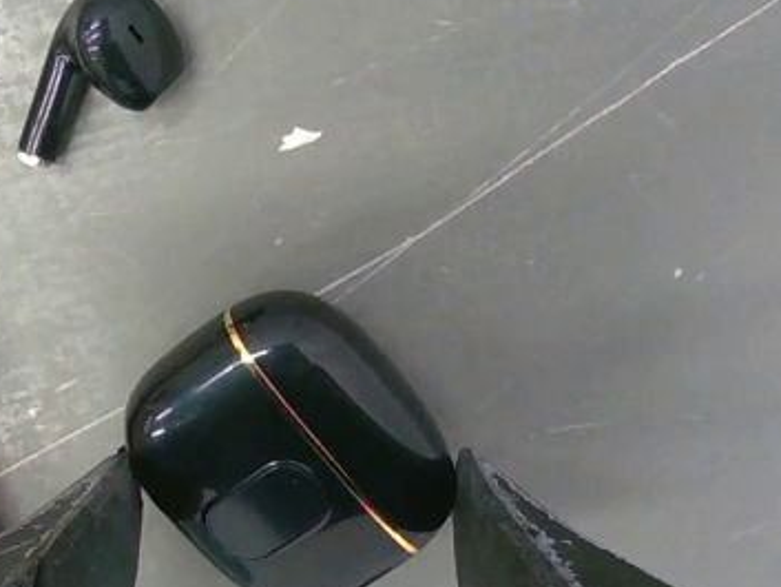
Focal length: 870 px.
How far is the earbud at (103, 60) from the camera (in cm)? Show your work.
Real size ≈ 3.1 cm
Opposite edges: (18, 146), (157, 7)
Size in the image = √((157 - 18)² + (146 - 7)²) = 197 px
Depth = focal length × real size / size in the image = 870 × 3.1 / 197 = 13.7 cm
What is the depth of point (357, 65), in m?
0.14
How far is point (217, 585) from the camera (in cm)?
16.9
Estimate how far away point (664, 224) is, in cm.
14.8
